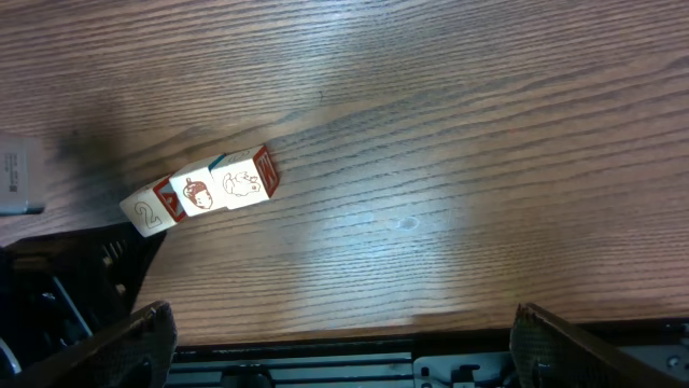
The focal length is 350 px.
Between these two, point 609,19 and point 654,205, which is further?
point 654,205

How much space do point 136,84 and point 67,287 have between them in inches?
5.30

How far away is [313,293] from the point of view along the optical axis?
11.64 inches

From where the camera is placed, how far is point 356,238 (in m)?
0.269

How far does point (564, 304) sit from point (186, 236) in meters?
0.310

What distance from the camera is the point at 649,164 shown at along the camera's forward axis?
0.744ft

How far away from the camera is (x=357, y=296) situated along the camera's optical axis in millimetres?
293

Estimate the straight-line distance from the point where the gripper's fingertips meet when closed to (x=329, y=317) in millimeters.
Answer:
223

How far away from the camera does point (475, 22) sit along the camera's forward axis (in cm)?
20.2

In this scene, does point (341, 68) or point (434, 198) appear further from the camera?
point (434, 198)

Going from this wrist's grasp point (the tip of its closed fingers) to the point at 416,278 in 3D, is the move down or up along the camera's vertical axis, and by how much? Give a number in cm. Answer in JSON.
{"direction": "down", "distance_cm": 3.4}

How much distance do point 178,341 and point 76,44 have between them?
0.263 meters

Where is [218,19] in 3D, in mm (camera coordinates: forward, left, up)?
(213, 76, 106)

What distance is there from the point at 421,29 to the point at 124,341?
206 mm

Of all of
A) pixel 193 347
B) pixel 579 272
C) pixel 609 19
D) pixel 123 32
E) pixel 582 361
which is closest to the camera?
pixel 582 361

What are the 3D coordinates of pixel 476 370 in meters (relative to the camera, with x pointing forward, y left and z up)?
(0.268, -0.104, -0.137)

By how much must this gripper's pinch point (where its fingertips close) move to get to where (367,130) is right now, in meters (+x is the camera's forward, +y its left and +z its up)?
(0.139, -0.018, 0.076)

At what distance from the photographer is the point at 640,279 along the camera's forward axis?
0.864ft

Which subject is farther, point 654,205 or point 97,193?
point 97,193

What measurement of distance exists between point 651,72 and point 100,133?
0.362m

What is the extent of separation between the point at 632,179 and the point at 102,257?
340 mm

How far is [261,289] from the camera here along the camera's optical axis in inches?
11.76

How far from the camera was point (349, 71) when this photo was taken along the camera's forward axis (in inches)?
8.63

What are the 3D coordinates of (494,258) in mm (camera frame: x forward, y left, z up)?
(266, -117, -50)

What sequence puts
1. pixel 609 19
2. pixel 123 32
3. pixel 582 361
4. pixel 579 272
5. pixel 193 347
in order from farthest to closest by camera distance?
1. pixel 193 347
2. pixel 579 272
3. pixel 123 32
4. pixel 609 19
5. pixel 582 361

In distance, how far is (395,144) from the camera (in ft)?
0.775

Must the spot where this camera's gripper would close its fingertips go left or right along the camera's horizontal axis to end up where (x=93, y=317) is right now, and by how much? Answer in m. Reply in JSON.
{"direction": "left", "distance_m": 0.129}
